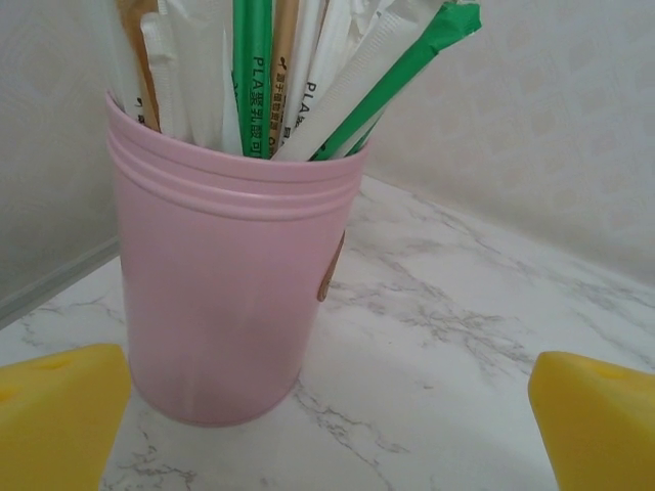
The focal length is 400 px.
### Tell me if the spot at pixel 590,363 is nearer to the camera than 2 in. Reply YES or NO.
NO

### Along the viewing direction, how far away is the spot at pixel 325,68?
7.1 in

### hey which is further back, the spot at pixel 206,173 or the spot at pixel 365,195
the spot at pixel 365,195

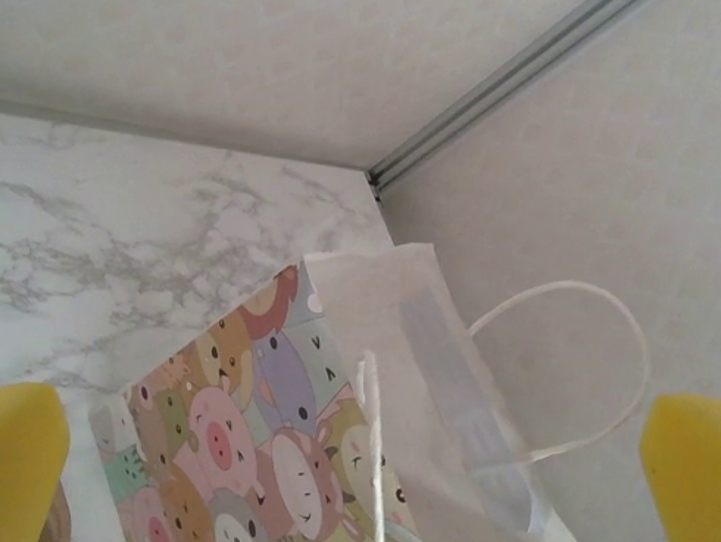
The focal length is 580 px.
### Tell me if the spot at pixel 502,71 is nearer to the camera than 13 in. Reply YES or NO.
NO

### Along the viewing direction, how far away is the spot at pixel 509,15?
26.0 in

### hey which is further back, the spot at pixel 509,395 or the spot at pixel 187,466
the spot at pixel 509,395

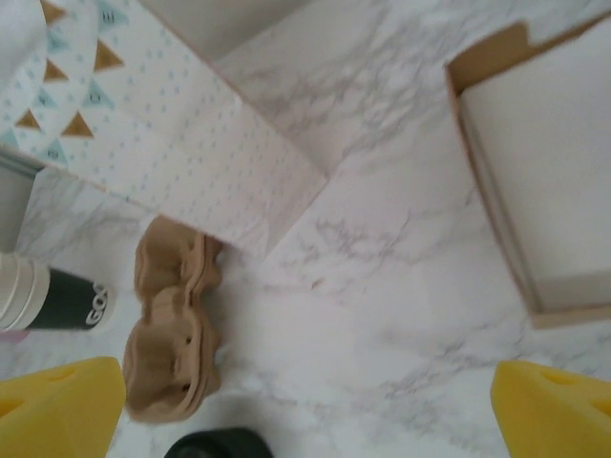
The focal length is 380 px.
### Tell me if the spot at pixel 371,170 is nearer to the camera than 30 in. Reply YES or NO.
YES

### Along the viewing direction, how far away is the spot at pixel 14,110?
8.2 in

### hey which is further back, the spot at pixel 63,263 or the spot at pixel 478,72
the spot at pixel 63,263

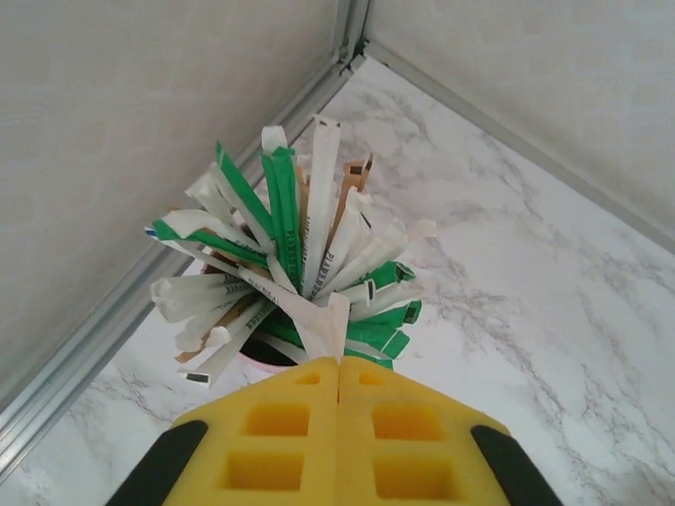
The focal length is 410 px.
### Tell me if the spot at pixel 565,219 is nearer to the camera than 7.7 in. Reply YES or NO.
NO

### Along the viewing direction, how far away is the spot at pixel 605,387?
16.9 in

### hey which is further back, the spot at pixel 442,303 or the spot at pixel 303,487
the spot at pixel 442,303

